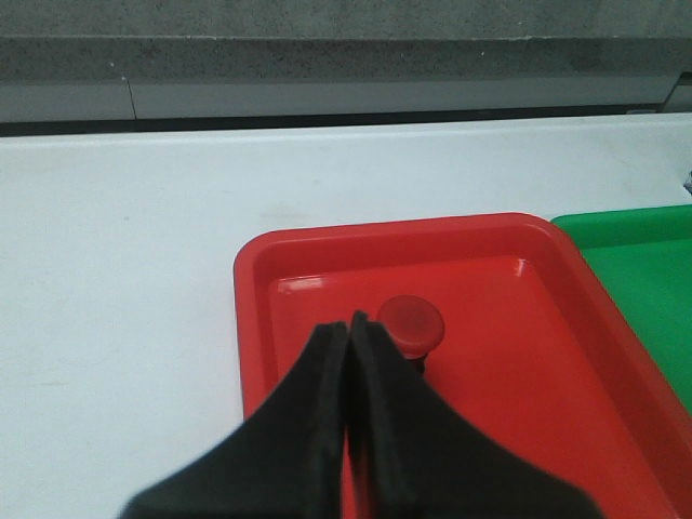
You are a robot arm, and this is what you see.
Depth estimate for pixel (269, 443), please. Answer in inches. 3
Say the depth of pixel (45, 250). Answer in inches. 16
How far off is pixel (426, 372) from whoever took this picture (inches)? 14
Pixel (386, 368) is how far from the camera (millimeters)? 94
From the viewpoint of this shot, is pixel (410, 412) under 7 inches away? yep
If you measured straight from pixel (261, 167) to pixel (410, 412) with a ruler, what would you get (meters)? 0.44
